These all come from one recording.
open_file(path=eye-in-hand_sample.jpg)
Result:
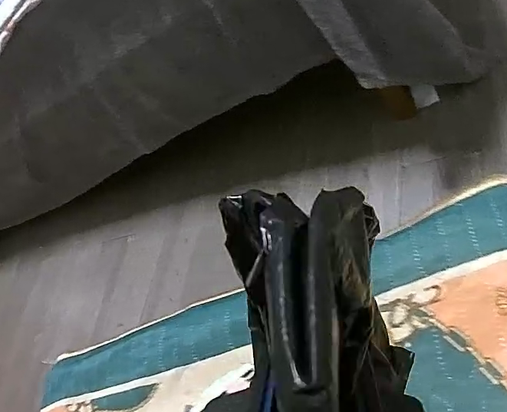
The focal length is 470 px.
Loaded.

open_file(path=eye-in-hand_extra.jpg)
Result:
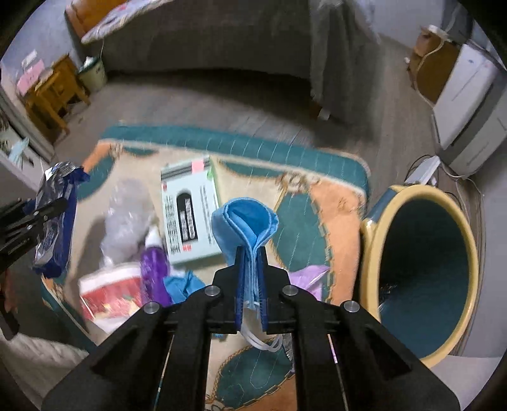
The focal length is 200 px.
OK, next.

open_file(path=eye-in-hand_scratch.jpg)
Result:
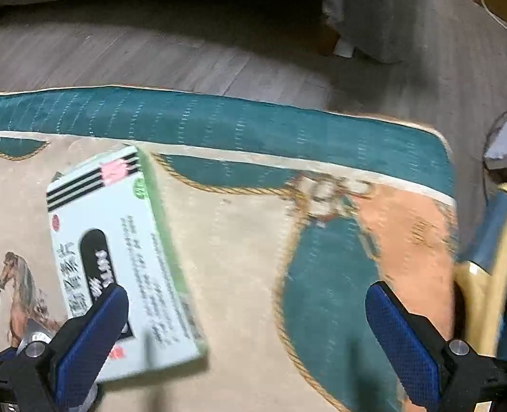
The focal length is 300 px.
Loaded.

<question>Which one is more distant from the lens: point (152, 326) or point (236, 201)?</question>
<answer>point (236, 201)</answer>
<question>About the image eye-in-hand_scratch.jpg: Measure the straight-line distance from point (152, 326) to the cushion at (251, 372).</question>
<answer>approx. 57 millimetres</answer>
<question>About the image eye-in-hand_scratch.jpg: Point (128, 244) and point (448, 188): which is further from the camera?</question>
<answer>point (448, 188)</answer>
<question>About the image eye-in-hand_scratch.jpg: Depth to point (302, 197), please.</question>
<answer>approx. 167 millimetres</answer>
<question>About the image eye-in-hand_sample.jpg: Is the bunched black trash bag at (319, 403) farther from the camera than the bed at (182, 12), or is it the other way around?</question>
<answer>the bed</answer>
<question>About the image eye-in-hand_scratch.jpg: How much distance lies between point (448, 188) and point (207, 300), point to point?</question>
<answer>approx. 172 millimetres</answer>
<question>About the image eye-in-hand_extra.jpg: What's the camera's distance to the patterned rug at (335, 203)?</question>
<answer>approx. 222 millimetres</answer>
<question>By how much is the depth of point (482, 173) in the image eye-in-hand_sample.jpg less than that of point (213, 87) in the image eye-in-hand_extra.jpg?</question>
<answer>158 millimetres</answer>
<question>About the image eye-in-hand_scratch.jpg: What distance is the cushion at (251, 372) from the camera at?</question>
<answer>approx. 138 millimetres</answer>
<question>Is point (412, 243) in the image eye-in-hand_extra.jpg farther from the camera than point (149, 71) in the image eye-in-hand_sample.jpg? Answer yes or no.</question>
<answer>no</answer>
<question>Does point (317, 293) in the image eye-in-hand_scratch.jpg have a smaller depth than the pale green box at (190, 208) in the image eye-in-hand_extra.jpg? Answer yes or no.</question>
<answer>yes</answer>
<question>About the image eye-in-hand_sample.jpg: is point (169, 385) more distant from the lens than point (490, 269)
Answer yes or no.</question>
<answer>yes</answer>
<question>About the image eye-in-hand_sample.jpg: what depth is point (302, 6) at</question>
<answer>approx. 516 millimetres</answer>
